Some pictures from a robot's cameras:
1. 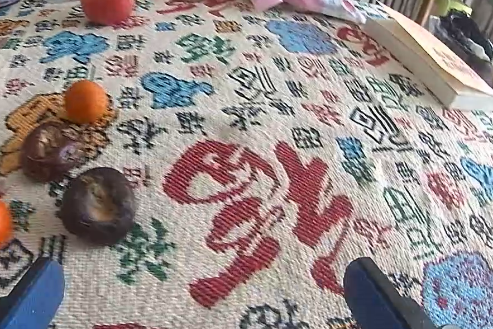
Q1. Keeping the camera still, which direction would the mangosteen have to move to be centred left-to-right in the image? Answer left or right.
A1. right

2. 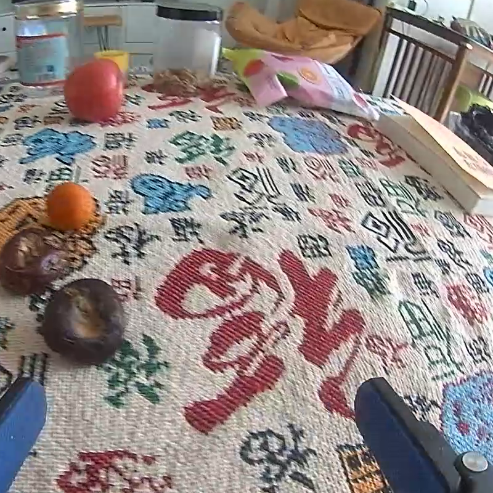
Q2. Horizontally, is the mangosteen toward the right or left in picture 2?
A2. left

